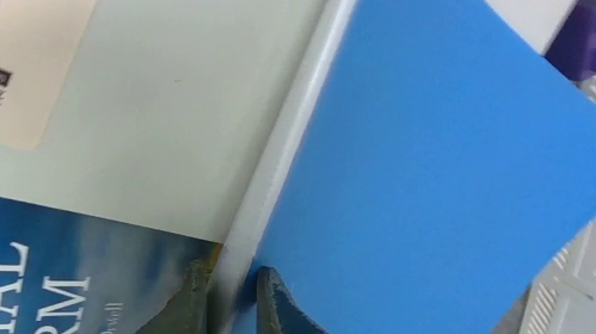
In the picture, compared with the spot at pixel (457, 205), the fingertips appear lower.
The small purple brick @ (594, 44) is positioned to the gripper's right.
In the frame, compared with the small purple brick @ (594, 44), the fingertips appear lower.
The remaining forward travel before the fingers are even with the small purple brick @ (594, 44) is 0.110 m.
